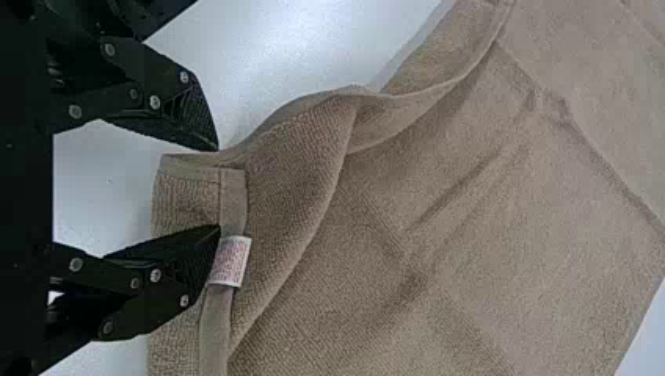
(1) Which is the more distant of the spot at x=497, y=300 and the spot at x=237, y=234? Tell me briefly.
Solution: the spot at x=497, y=300
(2) Which is the more distant of the spot at x=115, y=270 and the spot at x=518, y=310? Tell me briefly.
Solution: the spot at x=518, y=310
(3) How far is the spot at x=237, y=234 to the spot at x=518, y=310? No need to be exact. Tell me briefly.
Solution: About 20cm, straight-line.
